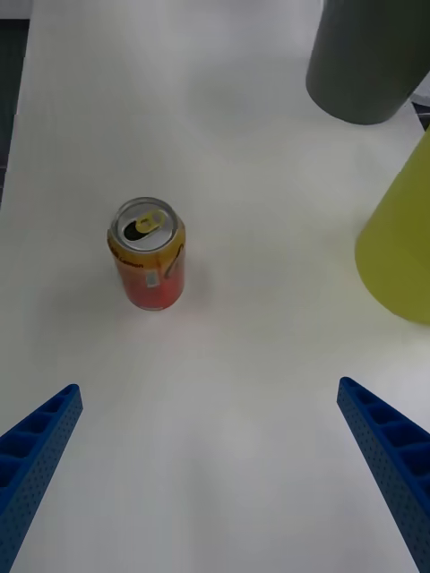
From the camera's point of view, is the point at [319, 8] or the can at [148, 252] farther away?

The point at [319, 8]

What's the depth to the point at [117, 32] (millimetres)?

Roughly 567 millimetres

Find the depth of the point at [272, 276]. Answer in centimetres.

Roughly 41 centimetres

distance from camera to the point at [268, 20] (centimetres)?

Roughly 63 centimetres

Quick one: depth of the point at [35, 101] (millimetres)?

Roughly 487 millimetres

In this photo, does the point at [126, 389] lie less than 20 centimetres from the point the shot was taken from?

Nope

